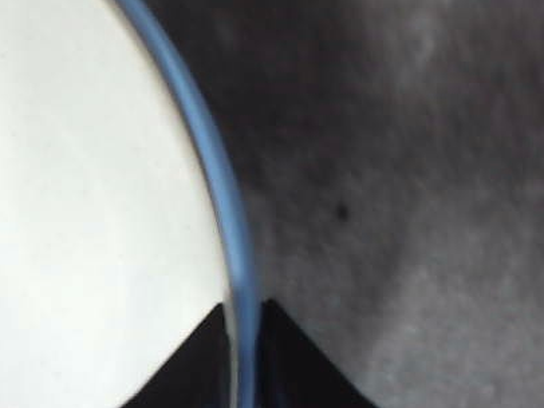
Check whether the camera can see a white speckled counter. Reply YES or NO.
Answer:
NO.
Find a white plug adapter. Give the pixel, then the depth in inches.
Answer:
I can't see the white plug adapter here.
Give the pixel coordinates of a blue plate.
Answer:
(207, 153)
